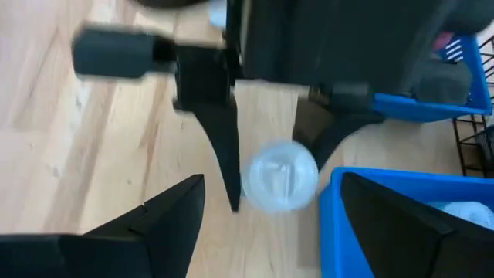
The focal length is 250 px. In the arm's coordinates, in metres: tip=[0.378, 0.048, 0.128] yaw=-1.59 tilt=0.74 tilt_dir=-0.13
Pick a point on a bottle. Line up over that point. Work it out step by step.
Bottle: at (279, 177)
Going straight down, the gripper lands at: (274, 182)
Offset right in the image: about 0.002 m
Offset up in the image: about 0.001 m
Image right, in the arm's axes = (cos(yaw), sin(yaw)) = (cos(-1.59), sin(-1.59)) = (-0.019, -1.000)
Image up, in the arm's axes = (-sin(yaw), cos(yaw)) = (1.000, -0.019)
Move = offset right * image right + offset up * image up = 0.002 * (-0.019, -1.000) + 0.001 * (1.000, -0.019) = (0.001, -0.002) m
New position = tip + move = (0.378, 0.048) + (0.001, -0.002) = (0.379, 0.046) m
Distance to move = sqrt(0.001^2 + (-0.002)^2) = 0.002 m
Lined up already (within 0.02 m)? 0.002 < 0.02, so yes
